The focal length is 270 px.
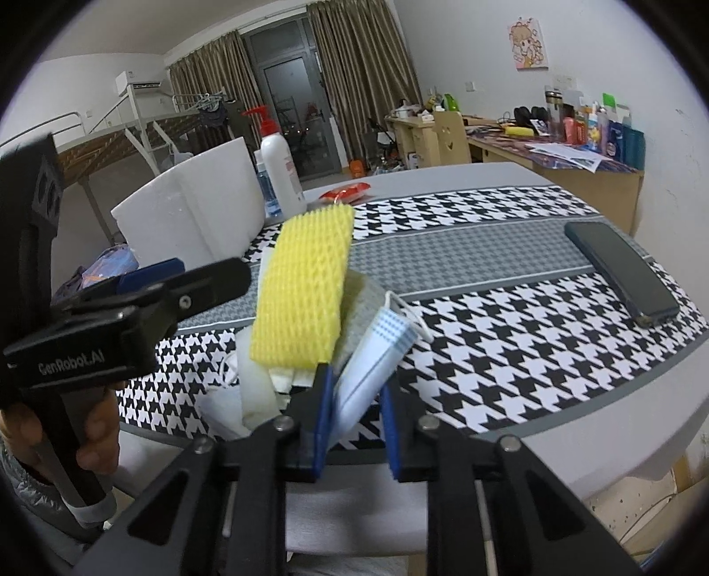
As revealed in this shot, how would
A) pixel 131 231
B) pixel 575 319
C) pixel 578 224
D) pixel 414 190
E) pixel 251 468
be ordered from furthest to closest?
pixel 414 190
pixel 131 231
pixel 578 224
pixel 575 319
pixel 251 468

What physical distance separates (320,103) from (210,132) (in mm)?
1659

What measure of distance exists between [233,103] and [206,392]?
12.746 feet

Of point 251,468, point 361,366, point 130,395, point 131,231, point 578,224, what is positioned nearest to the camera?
point 251,468

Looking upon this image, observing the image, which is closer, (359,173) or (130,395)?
(130,395)

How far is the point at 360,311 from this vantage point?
0.164 metres

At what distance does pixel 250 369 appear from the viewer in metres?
0.179

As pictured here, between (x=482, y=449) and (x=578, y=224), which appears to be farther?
(x=578, y=224)

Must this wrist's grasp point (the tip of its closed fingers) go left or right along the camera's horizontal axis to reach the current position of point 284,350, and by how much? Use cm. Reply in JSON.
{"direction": "left", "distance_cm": 4.3}

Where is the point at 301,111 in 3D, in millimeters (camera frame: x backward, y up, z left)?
(-3129, 2713, 770)

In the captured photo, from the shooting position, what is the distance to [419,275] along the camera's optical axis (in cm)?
24.0

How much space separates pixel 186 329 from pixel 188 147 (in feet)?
14.131

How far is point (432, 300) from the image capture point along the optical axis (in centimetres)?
21.2

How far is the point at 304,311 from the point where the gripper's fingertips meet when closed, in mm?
53

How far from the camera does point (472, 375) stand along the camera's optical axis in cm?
15.4

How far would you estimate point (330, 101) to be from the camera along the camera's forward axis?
293.5cm

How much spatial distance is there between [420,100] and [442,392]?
392.3 cm

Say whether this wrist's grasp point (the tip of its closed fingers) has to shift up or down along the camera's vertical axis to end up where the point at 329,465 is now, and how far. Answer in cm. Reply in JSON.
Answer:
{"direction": "down", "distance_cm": 5.4}

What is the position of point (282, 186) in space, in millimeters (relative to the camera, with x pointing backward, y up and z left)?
(-382, 178, 111)

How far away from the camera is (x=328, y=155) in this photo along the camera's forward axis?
3571 millimetres

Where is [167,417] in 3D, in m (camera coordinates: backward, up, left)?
(-0.172, -0.097, 0.157)

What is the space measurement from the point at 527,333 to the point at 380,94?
3873mm

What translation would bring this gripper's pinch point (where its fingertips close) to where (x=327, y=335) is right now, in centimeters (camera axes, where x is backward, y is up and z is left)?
(-1.8, 1.8, 1.6)

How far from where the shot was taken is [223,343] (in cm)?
23.0

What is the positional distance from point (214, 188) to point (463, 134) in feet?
3.050

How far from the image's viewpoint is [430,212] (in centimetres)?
33.9

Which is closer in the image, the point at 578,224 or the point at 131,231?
the point at 578,224
